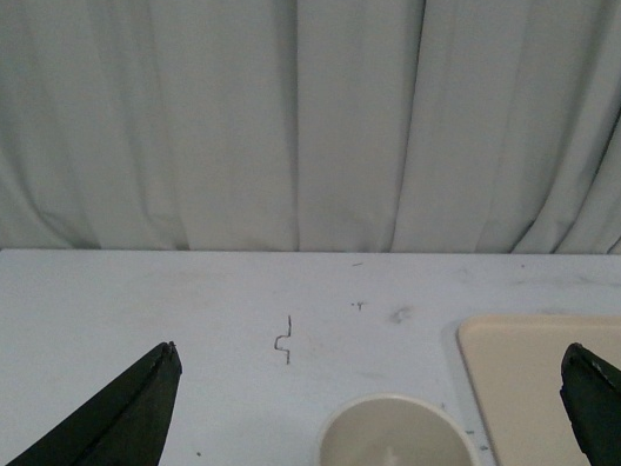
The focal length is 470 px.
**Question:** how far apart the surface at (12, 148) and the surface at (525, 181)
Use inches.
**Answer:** 23.2 inches.

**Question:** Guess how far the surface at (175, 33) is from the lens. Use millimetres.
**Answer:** 450 millimetres.

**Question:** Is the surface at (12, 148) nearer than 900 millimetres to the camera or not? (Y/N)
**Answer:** Y.

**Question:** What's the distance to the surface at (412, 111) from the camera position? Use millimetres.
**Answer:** 487 millimetres.

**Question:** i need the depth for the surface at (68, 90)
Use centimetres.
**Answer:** 48.1 centimetres.

